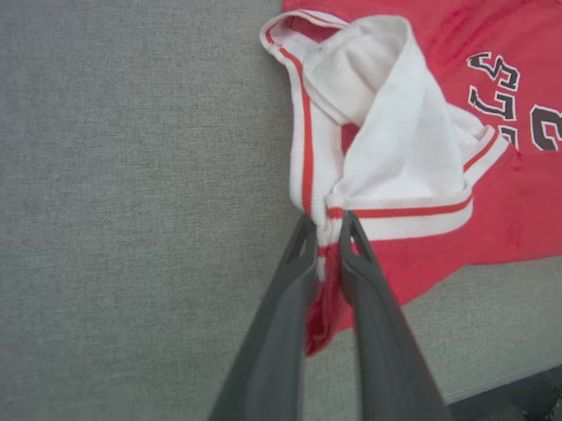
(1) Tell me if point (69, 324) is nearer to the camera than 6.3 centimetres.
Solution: No.
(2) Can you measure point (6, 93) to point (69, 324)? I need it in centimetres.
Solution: Just about 13.2 centimetres.
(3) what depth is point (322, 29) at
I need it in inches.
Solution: Around 7.0 inches.
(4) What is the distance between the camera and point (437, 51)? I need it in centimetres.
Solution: The depth is 19.7 centimetres.
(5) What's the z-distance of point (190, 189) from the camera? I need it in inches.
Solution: The depth is 6.6 inches.
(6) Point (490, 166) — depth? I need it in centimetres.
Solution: About 17.6 centimetres.
